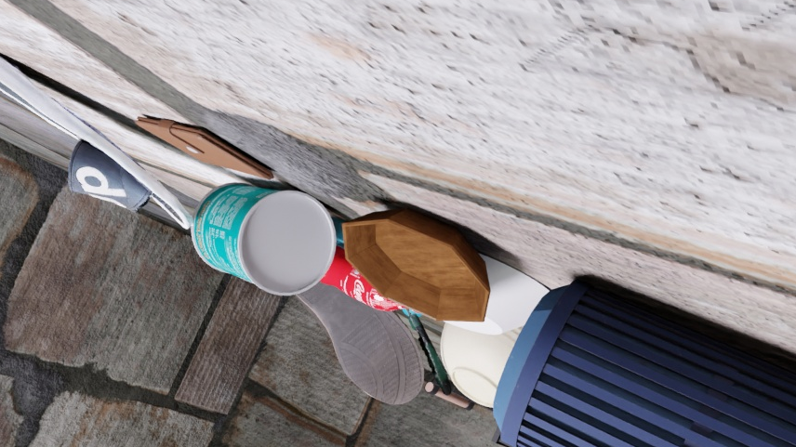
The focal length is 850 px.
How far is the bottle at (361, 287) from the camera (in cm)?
86.1
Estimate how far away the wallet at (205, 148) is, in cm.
77.1
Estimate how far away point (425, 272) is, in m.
0.65
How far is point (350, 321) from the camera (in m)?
0.99
